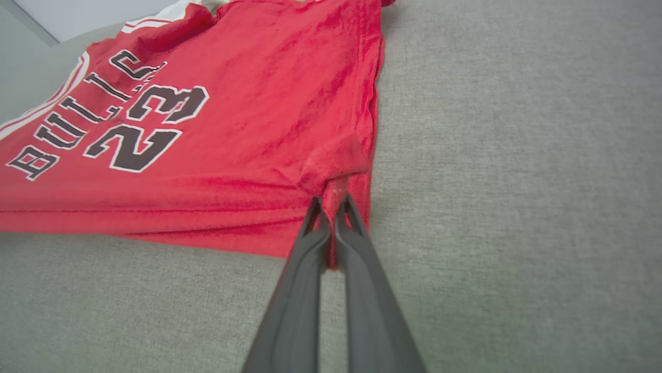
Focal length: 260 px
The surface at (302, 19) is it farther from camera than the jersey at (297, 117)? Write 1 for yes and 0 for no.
1
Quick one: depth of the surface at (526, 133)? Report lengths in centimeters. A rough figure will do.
approx. 15 centimeters
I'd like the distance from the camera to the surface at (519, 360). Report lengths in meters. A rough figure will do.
approx. 0.11 meters
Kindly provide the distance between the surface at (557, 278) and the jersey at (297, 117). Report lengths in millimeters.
approx. 171 millimeters
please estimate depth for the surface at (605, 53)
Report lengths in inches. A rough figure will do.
approx. 7 inches
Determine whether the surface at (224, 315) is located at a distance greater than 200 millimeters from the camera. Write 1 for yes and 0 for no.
0
